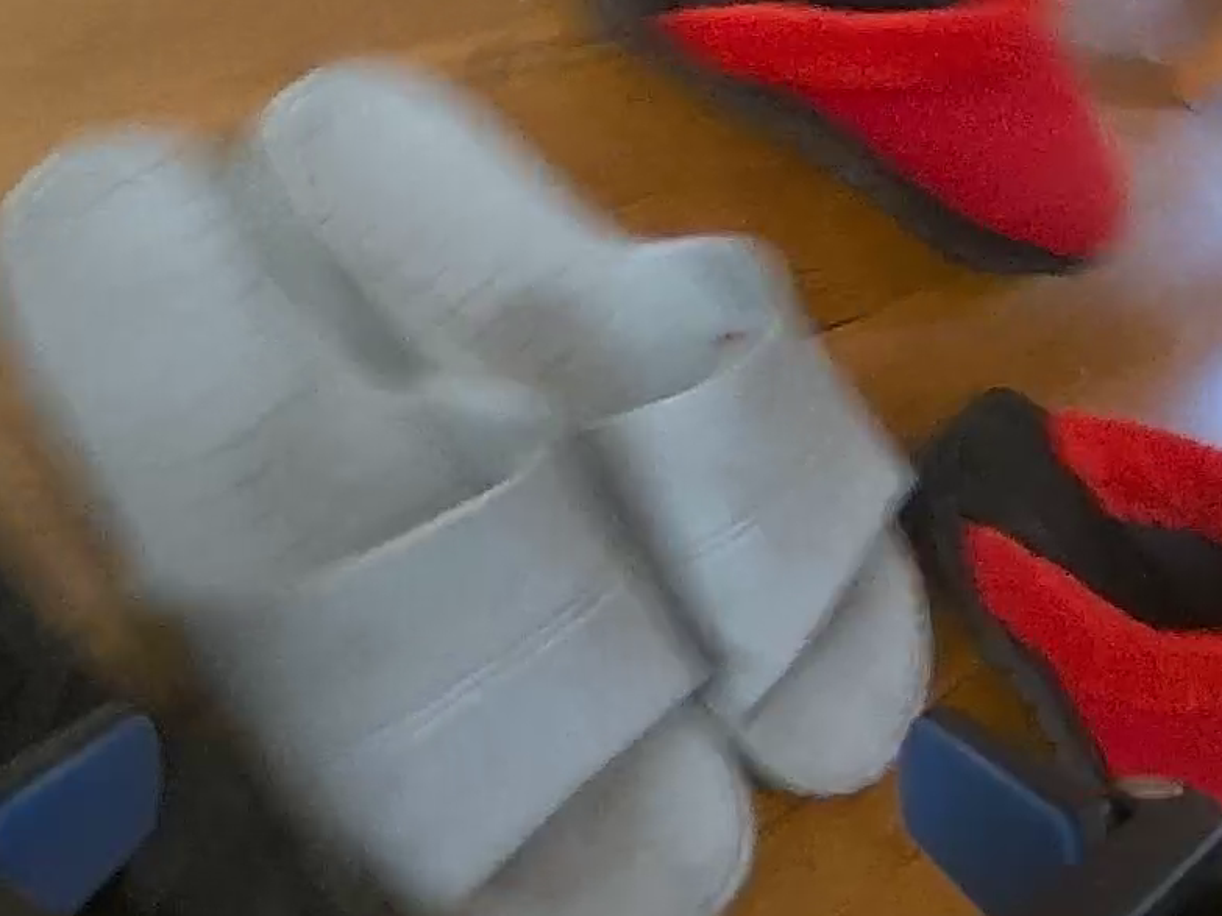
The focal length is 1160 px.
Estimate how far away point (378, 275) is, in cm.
32.0
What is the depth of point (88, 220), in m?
0.293
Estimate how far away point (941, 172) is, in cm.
42.4
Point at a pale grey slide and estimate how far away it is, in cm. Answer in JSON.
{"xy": [451, 667], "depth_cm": 23.5}
